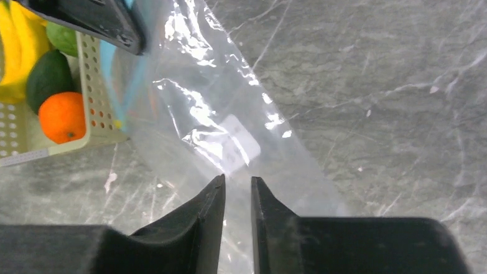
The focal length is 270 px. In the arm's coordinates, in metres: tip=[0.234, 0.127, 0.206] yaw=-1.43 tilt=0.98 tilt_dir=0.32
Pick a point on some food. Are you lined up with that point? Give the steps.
Food: pixel (50, 81)
Going straight down, the gripper lands at: (286, 176)
Gap right in the image ≈ -0.319 m
Gap up in the image ≈ 0.132 m
Image right, in the arm's axes = (cos(yaw), sin(yaw)) = (cos(-1.43), sin(-1.43)) = (0.140, -0.990)
Image up, in the arm's axes = (-sin(yaw), cos(yaw)) = (0.990, 0.140)
Move = gap right * image right + gap up * image up = -0.319 * (0.140, -0.990) + 0.132 * (0.990, 0.140) = (0.086, 0.334) m
New position = tip + move = (0.234, 0.127) + (0.086, 0.334) = (0.320, 0.461) m
Distance to move = sqrt(0.086^2 + 0.334^2) = 0.345 m
Lined up (within 0.02 m)? 0.345 >= 0.02, so no
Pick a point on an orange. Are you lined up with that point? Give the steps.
Orange: pixel (61, 111)
Going straight down, the gripper lands at: (286, 176)
Gap right in the image ≈ -0.275 m
Gap up in the image ≈ 0.082 m
Image right, in the arm's axes = (cos(yaw), sin(yaw)) = (cos(-1.43), sin(-1.43)) = (0.140, -0.990)
Image up, in the arm's axes = (-sin(yaw), cos(yaw)) = (0.990, 0.140)
Move = gap right * image right + gap up * image up = -0.275 * (0.140, -0.990) + 0.082 * (0.990, 0.140) = (0.043, 0.284) m
New position = tip + move = (0.234, 0.127) + (0.043, 0.284) = (0.277, 0.411) m
Distance to move = sqrt(0.043^2 + 0.284^2) = 0.287 m
Lined up (within 0.02 m)? 0.287 >= 0.02, so no
